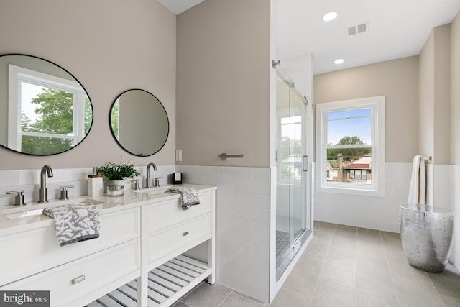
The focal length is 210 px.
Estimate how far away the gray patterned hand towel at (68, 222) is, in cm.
97.8
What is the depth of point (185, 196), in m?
1.618
